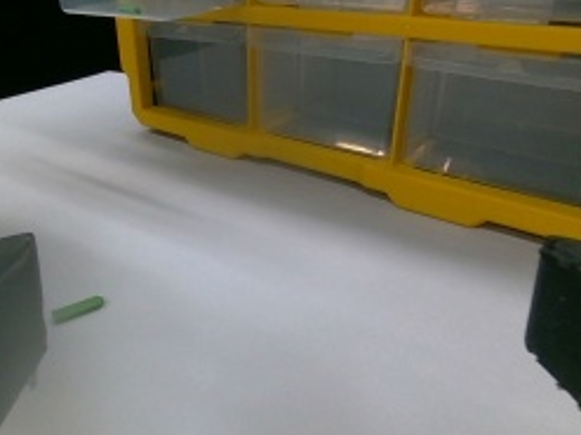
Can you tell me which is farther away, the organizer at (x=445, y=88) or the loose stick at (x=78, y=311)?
the organizer
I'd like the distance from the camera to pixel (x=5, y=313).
75 mm
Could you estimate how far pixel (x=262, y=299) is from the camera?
257 mm
